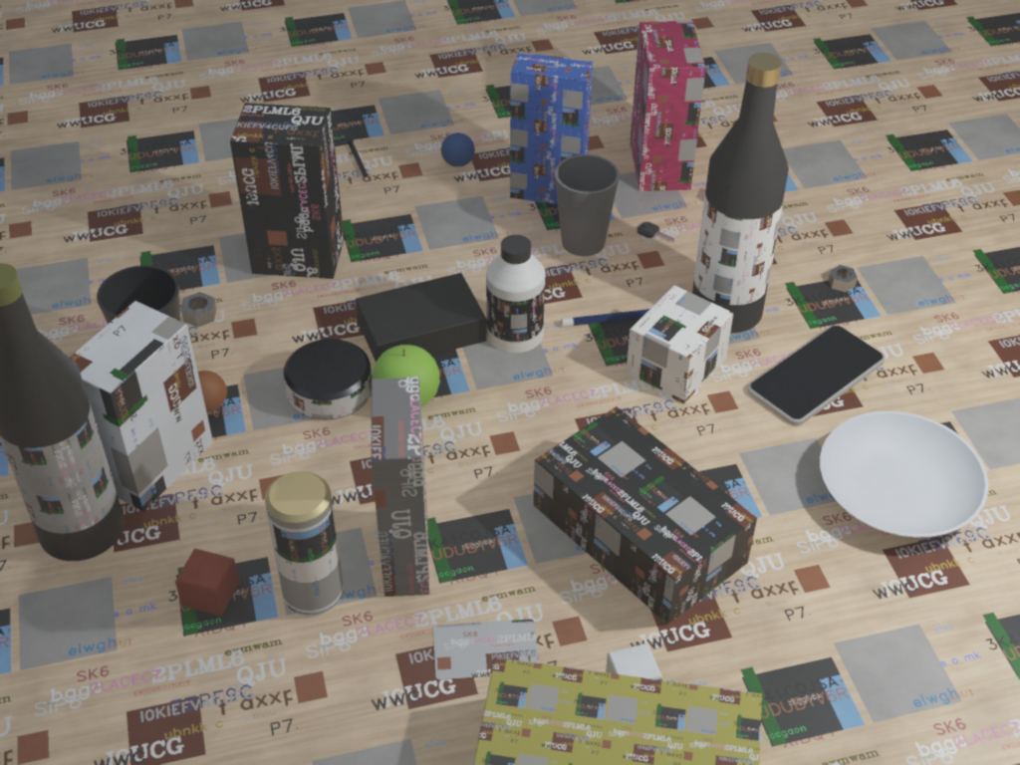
### For the log: distance between the box located at <678, 344> and the spot at pixel <990, 150> in m? Number only.
0.58

### Determine the distance from the ball located at <457, 149> to the spot at pixel <568, 167>. [m] Number only.
0.17

### is the box located at <678, 344> further away than 0.6 m from cam
(yes/no)
Yes

### Would you say the ball located at <457, 149> is behind the spot at pixel <742, 193>, depth-wise, from the camera's view? (yes/no)
Yes

### Can you tell how far the spot at pixel <77, 557> is from the camera in m? Number only.
1.24

